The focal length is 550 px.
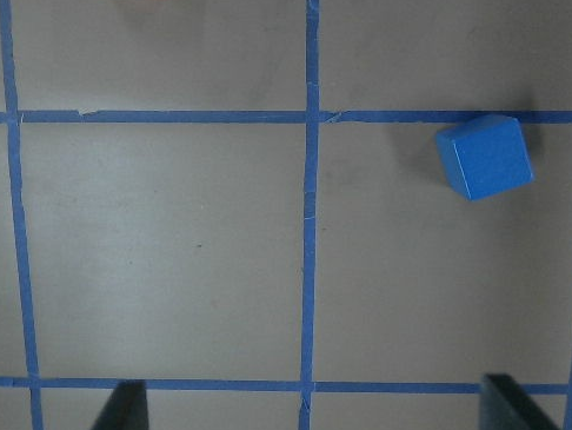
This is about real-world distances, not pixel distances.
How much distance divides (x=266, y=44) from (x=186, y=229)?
0.166 m

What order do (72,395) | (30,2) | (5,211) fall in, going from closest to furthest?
1. (30,2)
2. (5,211)
3. (72,395)

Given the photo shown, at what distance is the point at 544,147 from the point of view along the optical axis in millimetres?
448

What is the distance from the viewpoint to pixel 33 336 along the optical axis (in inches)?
19.06

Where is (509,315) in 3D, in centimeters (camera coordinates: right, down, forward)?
(19.2, 8.6, 48.1)

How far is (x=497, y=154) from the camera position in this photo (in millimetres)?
393

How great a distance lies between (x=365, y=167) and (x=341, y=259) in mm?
81

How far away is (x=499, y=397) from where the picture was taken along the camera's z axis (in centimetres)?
13.6

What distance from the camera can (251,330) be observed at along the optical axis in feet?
1.586

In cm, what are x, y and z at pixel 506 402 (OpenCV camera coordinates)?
(5.2, 4.4, 13.2)

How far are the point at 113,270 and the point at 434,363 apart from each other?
29.2 centimetres

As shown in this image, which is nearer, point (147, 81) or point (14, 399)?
point (147, 81)

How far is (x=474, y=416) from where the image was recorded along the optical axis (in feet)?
1.653

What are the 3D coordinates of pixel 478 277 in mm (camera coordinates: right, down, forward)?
(163, 53, 473)

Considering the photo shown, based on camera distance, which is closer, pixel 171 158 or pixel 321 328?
pixel 171 158

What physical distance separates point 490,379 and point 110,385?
0.425 meters

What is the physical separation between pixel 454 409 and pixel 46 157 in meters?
0.417

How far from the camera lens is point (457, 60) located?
431 mm

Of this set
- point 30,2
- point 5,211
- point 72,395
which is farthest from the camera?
point 72,395

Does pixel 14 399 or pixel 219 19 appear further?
pixel 14 399

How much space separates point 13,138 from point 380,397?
1.270 ft

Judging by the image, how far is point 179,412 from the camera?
50.1 centimetres

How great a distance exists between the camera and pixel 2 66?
0.430 metres
